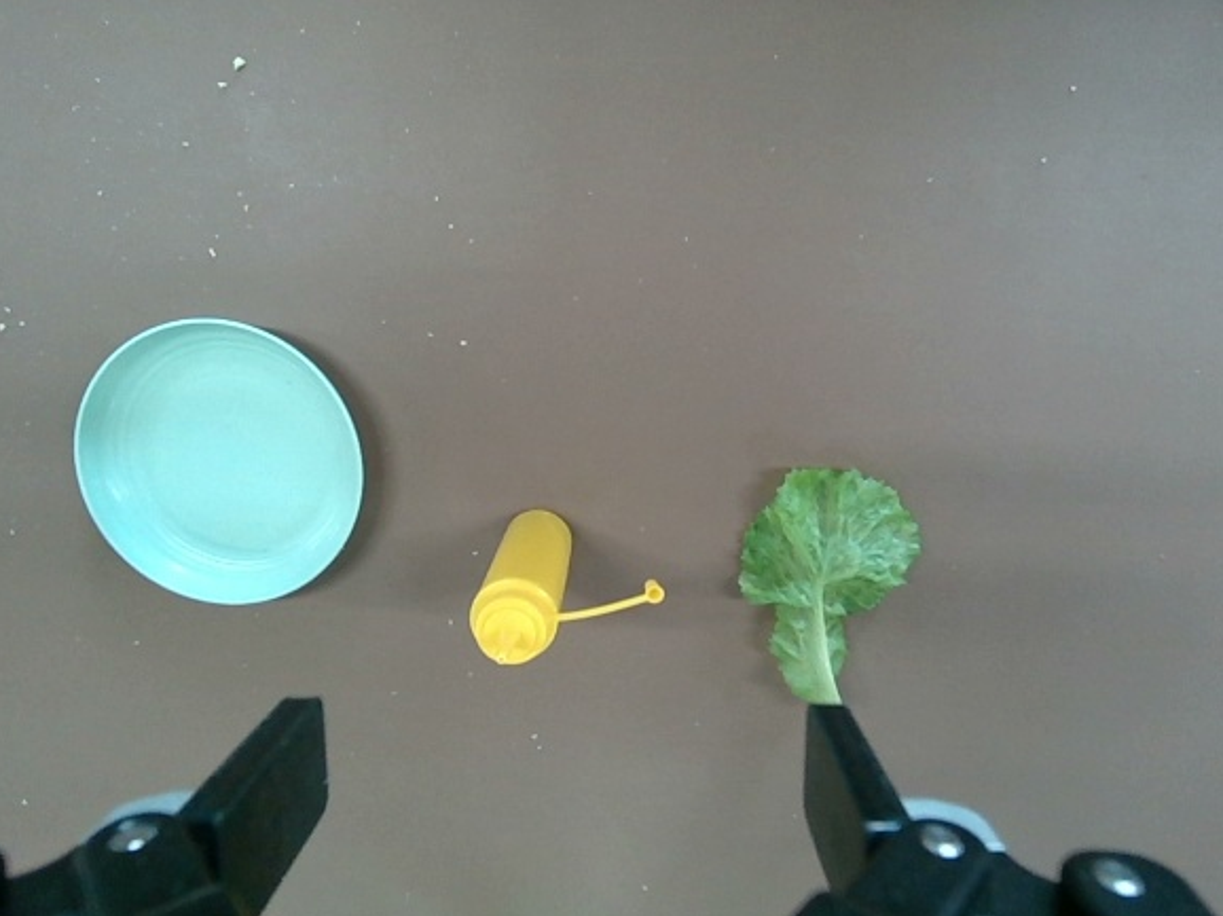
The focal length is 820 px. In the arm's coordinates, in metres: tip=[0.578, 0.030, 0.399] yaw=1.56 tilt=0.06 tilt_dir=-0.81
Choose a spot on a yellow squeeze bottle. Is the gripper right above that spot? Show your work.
Yellow squeeze bottle: at (517, 610)
Where the gripper would land: (630, 419)
Gap right in the picture ≈ -0.055 m
Gap up in the picture ≈ -0.077 m
Picture right, in the arm's axes = (cos(yaw), sin(yaw)) = (cos(1.56), sin(1.56)) = (0.011, 1.000)
Picture up, in the arm's axes = (-sin(yaw), cos(yaw)) = (-1.000, 0.011)
Move = gap right * picture right + gap up * picture up = -0.055 * (0.011, 1.000) + (-0.077) * (-1.000, 0.011) = (0.076, -0.056) m
Goal = tip + move = (0.578, 0.030) + (0.076, -0.056) = (0.654, -0.026) m
Length of the move = sqrt(0.076^2 + (-0.056)^2) = 0.094 m
Lined up (within 0.02 m)? 0.094 >= 0.02, so no
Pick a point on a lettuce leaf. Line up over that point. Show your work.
Lettuce leaf: at (830, 546)
Where the gripper would land: (630, 419)
Gap right in the picture ≈ 0.136 m
Gap up in the picture ≈ -0.087 m
Picture right, in the arm's axes = (cos(yaw), sin(yaw)) = (cos(1.56), sin(1.56)) = (0.011, 1.000)
Picture up, in the arm's axes = (-sin(yaw), cos(yaw)) = (-1.000, 0.011)
Move = gap right * picture right + gap up * picture up = 0.136 * (0.011, 1.000) + (-0.087) * (-1.000, 0.011) = (0.088, 0.135) m
Goal = tip + move = (0.578, 0.030) + (0.088, 0.135) = (0.666, 0.165) m
Length of the move = sqrt(0.088^2 + 0.135^2) = 0.161 m
Lined up before the move (within 0.02 m)? 0.161 >= 0.02, so no
